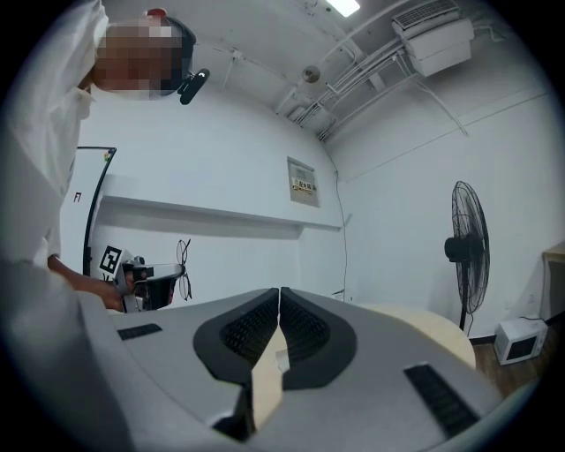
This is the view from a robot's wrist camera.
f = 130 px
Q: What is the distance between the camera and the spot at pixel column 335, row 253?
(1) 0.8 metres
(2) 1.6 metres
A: (2)
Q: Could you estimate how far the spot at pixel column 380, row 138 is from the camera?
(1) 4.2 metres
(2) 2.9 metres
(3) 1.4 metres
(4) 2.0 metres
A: (3)
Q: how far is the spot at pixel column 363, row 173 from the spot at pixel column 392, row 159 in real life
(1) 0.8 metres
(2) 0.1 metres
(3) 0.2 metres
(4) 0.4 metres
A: (4)
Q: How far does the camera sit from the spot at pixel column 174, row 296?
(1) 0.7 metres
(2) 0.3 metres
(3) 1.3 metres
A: (1)
